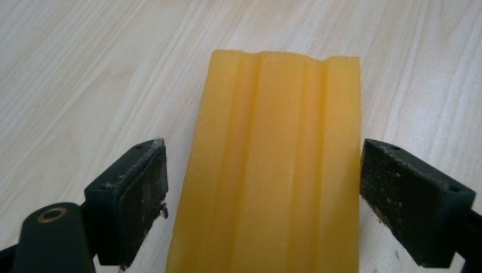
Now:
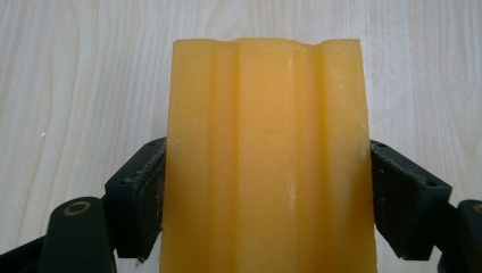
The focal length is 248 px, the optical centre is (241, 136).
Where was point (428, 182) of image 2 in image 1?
on the gripper
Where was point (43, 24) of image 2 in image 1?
out of view
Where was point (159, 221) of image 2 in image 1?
on the gripper
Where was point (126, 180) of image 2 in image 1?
on the gripper
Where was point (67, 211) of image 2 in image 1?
on the gripper
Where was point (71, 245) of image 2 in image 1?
on the gripper
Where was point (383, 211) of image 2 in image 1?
on the gripper
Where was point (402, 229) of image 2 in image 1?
on the gripper
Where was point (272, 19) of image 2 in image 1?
out of view
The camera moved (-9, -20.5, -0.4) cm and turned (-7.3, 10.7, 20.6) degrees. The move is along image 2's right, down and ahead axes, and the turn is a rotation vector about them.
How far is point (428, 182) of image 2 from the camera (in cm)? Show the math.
Match in image 1: it moves with the camera, so can't triangulate
Depth: about 6.4 cm
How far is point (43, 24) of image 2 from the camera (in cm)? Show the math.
Match in image 1: out of view, so can't triangulate
Depth: about 19.1 cm
